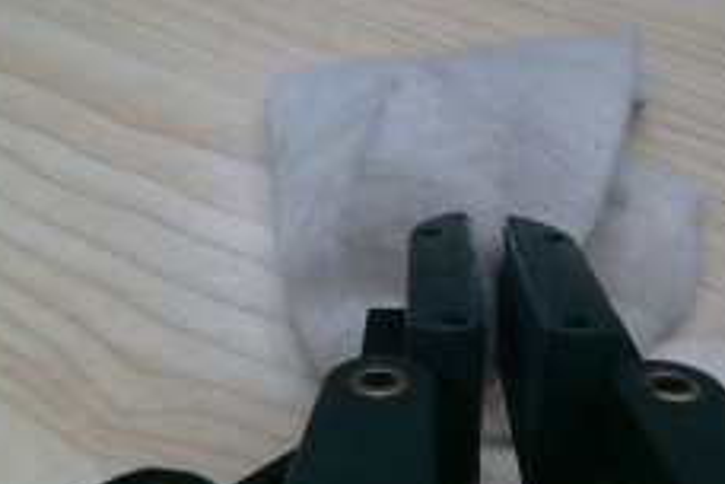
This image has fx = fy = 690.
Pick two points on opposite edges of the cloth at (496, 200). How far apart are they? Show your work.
Real size ≈ 9.2 cm
Opposite edges: (278, 216), (694, 186)
Size in pixels = √((694 - 278)² + (216 - 186)²) = 417 px
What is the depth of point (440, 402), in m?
0.08
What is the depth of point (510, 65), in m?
0.16
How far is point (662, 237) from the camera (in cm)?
13.8
